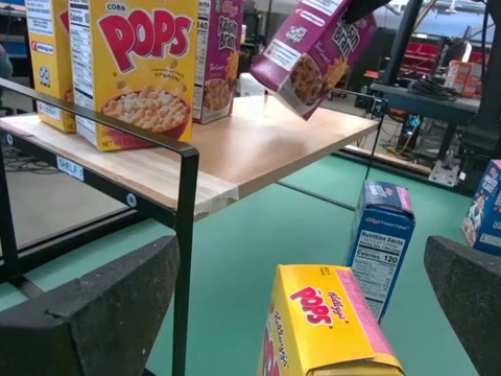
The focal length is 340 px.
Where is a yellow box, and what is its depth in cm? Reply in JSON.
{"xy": [132, 34], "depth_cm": 20.7}
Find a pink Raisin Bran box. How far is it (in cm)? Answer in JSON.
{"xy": [315, 46], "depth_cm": 29.5}
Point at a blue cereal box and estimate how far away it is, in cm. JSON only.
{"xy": [382, 228], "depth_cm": 27.5}
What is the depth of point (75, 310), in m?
0.061
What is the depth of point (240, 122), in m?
0.363
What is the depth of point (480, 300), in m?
0.082
